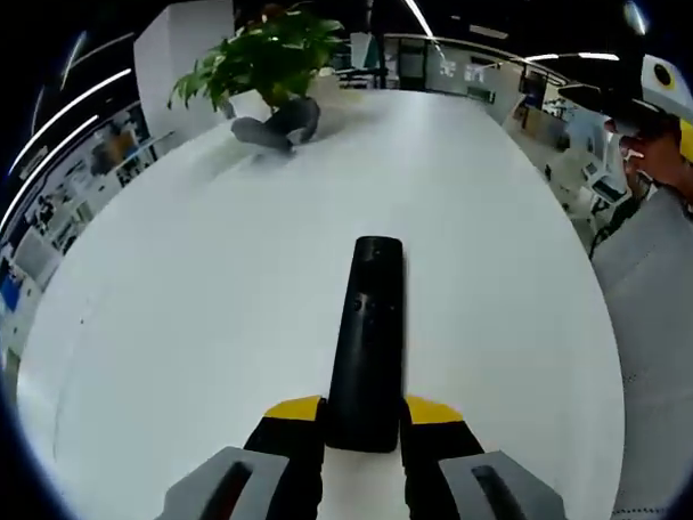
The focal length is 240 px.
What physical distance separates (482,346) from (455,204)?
0.16m

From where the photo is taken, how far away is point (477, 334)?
13.3 centimetres

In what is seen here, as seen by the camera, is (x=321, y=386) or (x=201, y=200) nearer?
(x=321, y=386)

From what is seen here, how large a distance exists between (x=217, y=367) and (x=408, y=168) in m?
0.30

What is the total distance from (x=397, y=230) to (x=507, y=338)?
0.416 ft

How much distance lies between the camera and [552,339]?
118mm

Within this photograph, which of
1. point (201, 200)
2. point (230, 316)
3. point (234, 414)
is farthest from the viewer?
point (201, 200)

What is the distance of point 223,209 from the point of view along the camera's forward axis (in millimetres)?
268

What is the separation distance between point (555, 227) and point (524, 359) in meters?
0.19

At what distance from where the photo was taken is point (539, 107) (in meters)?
2.56

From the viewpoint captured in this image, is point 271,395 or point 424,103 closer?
point 271,395

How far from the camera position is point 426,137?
1.300 feet

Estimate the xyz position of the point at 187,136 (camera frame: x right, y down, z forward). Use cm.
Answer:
(-155.2, -121.6, 172.8)

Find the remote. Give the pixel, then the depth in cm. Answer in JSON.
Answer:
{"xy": [367, 338], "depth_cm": 11.9}

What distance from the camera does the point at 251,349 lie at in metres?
0.14

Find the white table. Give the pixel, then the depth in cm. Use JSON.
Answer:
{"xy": [194, 326], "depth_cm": 15.5}

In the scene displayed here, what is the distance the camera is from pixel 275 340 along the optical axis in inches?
5.70

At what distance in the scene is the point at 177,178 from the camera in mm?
407

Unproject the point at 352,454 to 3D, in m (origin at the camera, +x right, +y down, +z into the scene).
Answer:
(0.001, 0.098, 0.093)

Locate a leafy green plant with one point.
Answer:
[262, 53]
